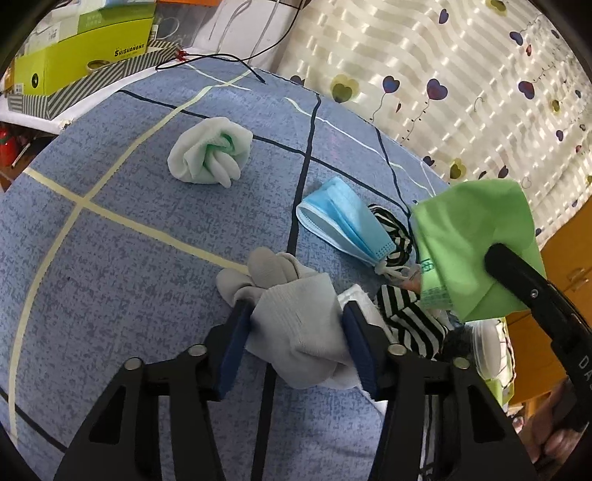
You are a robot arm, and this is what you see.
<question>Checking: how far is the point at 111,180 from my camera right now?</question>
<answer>0.129 m</answer>
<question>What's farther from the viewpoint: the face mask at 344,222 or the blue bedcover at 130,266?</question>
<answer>The face mask</answer>
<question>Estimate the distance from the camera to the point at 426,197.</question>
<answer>0.394 m</answer>
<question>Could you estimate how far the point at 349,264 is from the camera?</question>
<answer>0.193 m</answer>
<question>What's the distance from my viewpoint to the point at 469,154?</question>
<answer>0.539 m</answer>
